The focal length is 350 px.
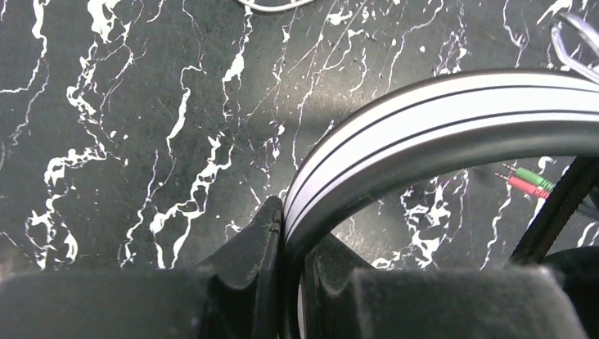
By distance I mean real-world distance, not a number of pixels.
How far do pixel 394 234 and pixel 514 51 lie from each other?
0.661ft

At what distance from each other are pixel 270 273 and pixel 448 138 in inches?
1.91

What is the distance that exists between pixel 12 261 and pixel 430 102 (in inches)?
16.37

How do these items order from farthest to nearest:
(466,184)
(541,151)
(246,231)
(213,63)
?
(466,184) → (213,63) → (246,231) → (541,151)

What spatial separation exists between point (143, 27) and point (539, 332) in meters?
0.350

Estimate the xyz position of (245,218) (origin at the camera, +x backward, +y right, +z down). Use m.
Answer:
(-0.337, -0.052, 0.046)

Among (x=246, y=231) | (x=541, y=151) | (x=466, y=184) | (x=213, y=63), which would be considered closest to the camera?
(x=541, y=151)

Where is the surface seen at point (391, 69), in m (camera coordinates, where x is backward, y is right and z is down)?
(-0.320, 0.083, -0.091)

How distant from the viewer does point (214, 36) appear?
0.312 metres

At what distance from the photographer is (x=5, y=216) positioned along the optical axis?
1.088 ft

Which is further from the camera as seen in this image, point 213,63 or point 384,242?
point 384,242

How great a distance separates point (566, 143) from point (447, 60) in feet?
0.908

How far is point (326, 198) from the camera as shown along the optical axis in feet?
0.285

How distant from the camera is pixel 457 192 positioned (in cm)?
33.9

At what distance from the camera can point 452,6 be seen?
314 mm

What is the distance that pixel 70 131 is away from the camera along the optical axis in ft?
1.054

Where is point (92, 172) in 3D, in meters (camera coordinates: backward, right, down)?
(-0.327, -0.194, 0.003)

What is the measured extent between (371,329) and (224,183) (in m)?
0.311

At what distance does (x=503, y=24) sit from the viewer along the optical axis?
317 millimetres

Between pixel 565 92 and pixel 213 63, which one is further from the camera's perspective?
pixel 213 63

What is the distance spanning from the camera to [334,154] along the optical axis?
3.64 inches

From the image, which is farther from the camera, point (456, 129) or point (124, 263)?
point (124, 263)

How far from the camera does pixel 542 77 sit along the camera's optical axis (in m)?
0.082
